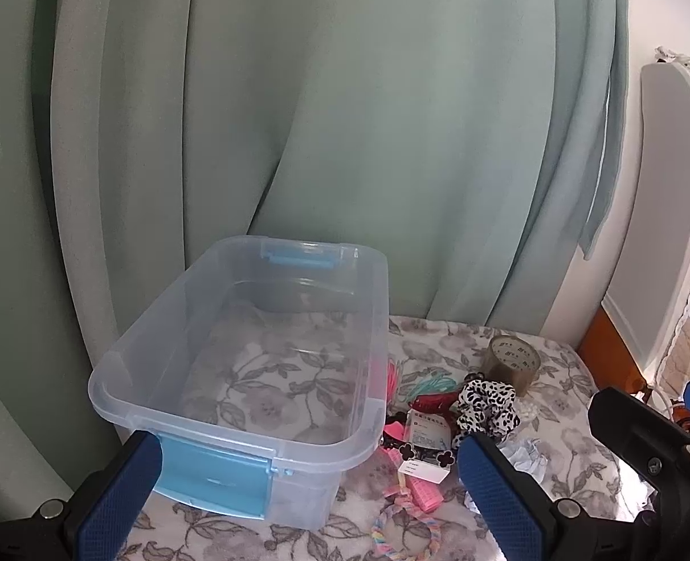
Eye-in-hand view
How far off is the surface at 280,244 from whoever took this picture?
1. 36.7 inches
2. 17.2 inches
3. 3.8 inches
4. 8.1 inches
2
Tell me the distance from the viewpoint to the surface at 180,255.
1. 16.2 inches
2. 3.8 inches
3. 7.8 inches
1
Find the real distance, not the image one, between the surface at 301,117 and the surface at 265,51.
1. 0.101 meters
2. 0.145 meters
1
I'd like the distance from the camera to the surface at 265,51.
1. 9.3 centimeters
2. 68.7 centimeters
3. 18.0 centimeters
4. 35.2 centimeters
4
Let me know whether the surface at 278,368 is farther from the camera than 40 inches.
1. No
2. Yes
1
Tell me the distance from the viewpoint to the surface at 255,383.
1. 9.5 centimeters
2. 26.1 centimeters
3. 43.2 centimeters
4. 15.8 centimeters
3
